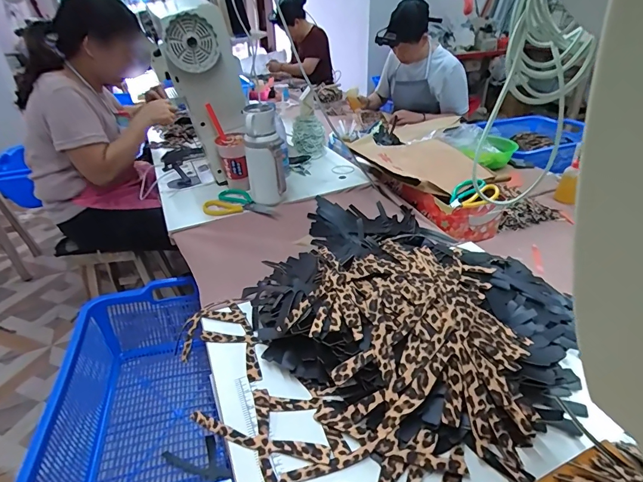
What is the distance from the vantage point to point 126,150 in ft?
3.710

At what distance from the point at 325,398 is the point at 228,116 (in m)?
0.883

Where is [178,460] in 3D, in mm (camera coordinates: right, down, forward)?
(-274, 419, 748)

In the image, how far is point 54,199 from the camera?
3.908 feet

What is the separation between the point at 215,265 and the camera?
2.666ft

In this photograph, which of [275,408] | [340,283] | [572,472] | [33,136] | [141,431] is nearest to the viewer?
[572,472]

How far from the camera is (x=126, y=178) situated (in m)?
1.232

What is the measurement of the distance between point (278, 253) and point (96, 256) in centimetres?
82.1

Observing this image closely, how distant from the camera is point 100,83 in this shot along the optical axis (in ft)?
4.142

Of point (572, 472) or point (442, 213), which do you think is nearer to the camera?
point (572, 472)

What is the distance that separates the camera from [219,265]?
0.811 metres

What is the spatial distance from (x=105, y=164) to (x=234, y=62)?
1.673ft

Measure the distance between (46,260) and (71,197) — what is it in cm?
118.7

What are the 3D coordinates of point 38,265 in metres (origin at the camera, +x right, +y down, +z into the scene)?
(-1.494, 0.131, 2.064)

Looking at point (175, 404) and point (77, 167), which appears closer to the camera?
point (175, 404)

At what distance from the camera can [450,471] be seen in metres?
0.401

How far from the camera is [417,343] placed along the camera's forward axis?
0.464m

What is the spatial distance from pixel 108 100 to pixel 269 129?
0.772 m

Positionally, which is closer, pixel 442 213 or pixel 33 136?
pixel 442 213

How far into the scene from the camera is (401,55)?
1.728m

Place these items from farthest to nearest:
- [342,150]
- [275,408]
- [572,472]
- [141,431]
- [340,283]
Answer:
[342,150], [141,431], [340,283], [275,408], [572,472]

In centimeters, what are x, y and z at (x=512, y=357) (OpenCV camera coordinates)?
(21.7, 13.3, 44.6)

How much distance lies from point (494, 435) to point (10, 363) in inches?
70.80
